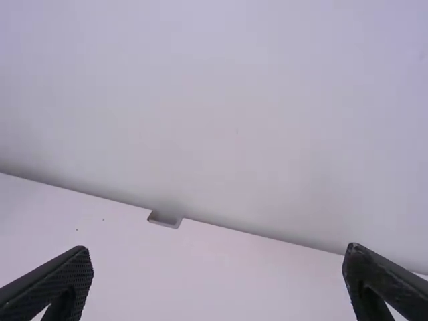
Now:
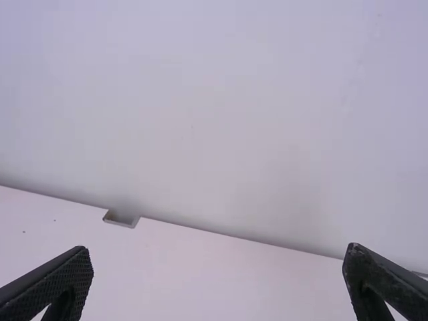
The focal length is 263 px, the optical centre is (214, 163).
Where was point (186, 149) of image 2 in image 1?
[231, 151]
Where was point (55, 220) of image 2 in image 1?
[104, 219]
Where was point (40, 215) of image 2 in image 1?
[91, 215]
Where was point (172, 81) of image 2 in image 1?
[219, 84]
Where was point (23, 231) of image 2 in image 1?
[77, 229]
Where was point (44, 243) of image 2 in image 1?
[96, 241]
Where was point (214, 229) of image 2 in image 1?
[256, 231]
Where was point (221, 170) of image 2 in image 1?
[266, 172]
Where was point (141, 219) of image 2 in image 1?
[183, 219]
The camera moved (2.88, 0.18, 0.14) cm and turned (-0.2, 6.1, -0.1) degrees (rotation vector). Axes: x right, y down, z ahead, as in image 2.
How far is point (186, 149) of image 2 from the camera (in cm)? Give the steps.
In image 1: (231, 151)
Lens distortion: small
Corrected for the turn = (231, 151) rotated by (0.2, -6.1, 0.1) degrees = (203, 150)
Parallax in x = 203 − 186 = 17 px
Pixels from centre = 203 − 214 = -11 px
Depth = (focal length × move right − pixels from centre × move ahead) ÷ parallax = (263 × 2.88 − (-11) × 0.14) ÷ 17 = (757.44 − (-1.54)) ÷ 17 = 758.98 ÷ 17 = 44.6 cm
